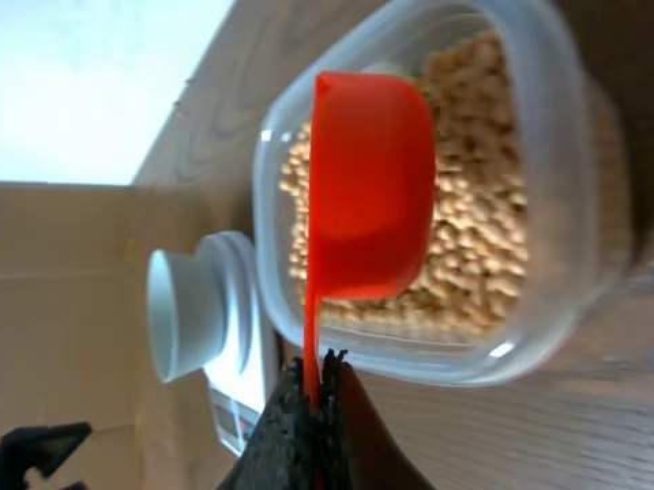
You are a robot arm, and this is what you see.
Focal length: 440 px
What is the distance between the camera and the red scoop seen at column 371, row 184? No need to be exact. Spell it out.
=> Four inches.
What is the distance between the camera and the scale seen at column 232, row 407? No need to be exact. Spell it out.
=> Seventeen inches.
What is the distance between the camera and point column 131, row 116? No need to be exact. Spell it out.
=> Twenty-eight inches.
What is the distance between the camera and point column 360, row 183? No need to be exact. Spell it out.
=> Four inches.
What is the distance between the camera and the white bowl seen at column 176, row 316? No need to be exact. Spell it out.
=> Fourteen inches.
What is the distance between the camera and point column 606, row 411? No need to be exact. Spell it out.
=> Six inches.
